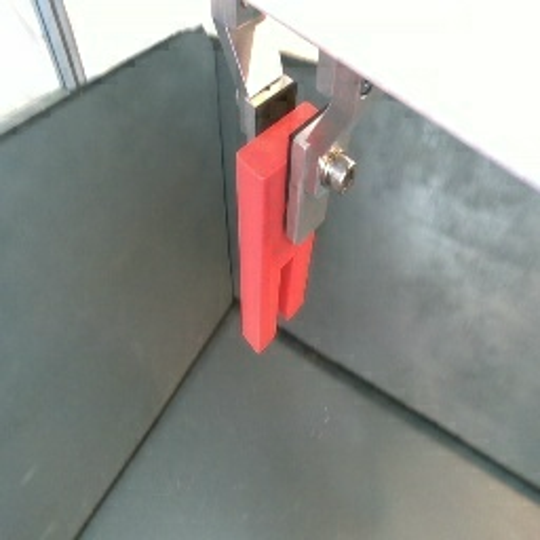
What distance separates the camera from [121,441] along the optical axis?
0.909 ft

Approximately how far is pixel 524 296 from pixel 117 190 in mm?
355

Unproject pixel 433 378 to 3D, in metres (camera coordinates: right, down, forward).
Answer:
(0.150, 0.070, 0.290)

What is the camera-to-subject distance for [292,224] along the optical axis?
14.0 cm

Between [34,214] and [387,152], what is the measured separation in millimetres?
307

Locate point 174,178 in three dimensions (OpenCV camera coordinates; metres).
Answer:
(-0.092, -0.072, 0.338)

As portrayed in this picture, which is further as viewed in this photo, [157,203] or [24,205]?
[157,203]

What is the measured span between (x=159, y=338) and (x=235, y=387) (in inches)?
3.17

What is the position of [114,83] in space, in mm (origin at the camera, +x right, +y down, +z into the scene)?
(-141, -135, 311)

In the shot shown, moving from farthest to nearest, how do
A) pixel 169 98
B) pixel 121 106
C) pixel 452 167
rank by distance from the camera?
pixel 169 98 → pixel 121 106 → pixel 452 167

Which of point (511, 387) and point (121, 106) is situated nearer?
point (511, 387)

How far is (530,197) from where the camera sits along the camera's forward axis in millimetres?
268

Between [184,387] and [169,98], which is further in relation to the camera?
[169,98]

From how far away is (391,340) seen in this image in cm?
30.4

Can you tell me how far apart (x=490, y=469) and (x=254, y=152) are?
11.58 inches

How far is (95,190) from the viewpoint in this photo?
28.9 cm

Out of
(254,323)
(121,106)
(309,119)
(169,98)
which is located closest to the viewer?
(309,119)

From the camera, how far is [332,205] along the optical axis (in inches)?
12.95

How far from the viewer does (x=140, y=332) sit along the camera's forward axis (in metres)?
0.299

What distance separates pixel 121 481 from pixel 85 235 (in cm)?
16.0

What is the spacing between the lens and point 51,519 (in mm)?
241

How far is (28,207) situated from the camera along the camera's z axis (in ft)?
0.839

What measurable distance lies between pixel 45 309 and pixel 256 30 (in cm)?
23.4
